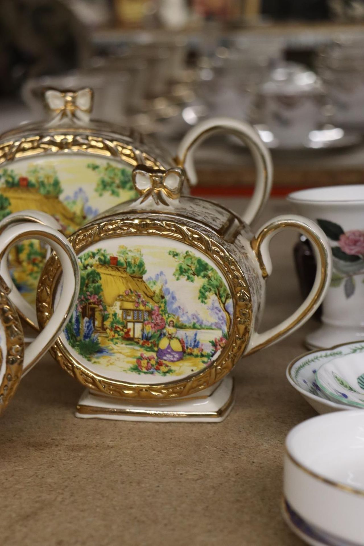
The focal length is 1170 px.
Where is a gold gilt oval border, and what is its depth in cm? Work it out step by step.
Location: (177, 235)
Endpoints: (40, 279), (249, 330)
Apparent span = sqrt((249 - 40)**2 + (330 - 279)**2) = 215 px
Actual span ~ 11.3 cm
Distance from the camera = focal length * actual span / apparent span = 1170 * 11.3 / 215 = 61.5 cm
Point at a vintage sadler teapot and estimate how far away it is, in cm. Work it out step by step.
Location: (169, 302)
Endpoints: (78, 405), (301, 217)
Apparent span = sqrt((301 - 78)**2 + (405 - 217)**2) = 292 px
Actual span ~ 15.3 cm
Distance from the camera = focal length * actual span / apparent span = 1170 * 15.3 / 292 = 61.3 cm
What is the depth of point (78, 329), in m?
0.62
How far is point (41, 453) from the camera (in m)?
0.60
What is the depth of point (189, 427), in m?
0.62
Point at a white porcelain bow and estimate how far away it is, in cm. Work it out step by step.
Location: (158, 183)
Endpoints: (132, 179), (182, 186)
Apparent span = sqrt((182 - 132)**2 + (186 - 179)**2) = 50 px
Actual span ~ 2.6 cm
Distance from the camera = focal length * actual span / apparent span = 1170 * 2.6 / 50 = 60.8 cm
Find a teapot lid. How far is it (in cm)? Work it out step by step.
Location: (173, 200)
Endpoints: (136, 190), (245, 223)
Apparent span = sqrt((245 - 136)**2 + (223 - 190)**2) = 114 px
Actual span ~ 6.0 cm
Distance from the camera = focal length * actual span / apparent span = 1170 * 6.0 / 114 = 61.6 cm
